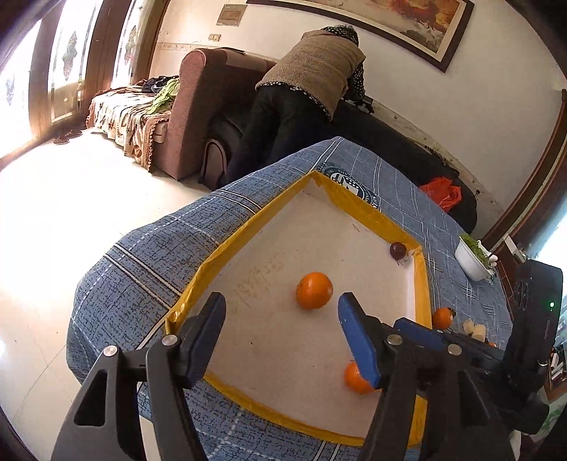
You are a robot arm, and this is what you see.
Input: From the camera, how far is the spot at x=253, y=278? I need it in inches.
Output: 8.1 in.
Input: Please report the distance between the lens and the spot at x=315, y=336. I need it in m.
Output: 0.187 m.
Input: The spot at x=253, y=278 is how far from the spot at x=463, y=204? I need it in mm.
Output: 1809 mm.
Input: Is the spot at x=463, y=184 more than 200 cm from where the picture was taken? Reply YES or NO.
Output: NO.
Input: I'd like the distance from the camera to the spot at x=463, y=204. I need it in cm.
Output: 125.6 cm.
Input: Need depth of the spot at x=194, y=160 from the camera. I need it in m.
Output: 1.342 m.
